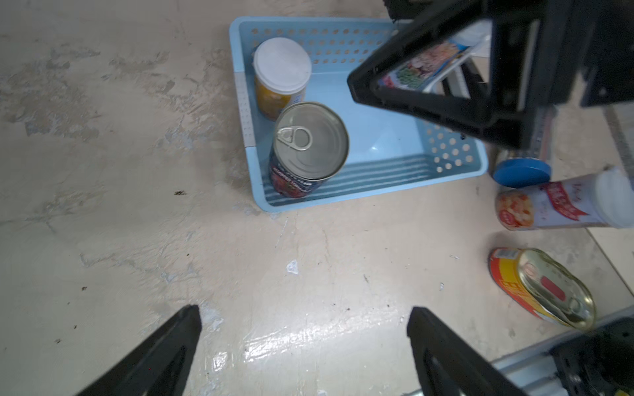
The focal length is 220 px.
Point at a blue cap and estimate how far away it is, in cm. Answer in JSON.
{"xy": [518, 172], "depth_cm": 35.2}
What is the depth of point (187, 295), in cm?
25.6
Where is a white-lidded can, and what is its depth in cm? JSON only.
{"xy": [282, 65], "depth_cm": 24.5}
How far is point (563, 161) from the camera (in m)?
0.425
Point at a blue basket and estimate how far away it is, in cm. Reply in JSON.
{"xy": [406, 153], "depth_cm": 35.1}
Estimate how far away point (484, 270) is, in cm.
34.7
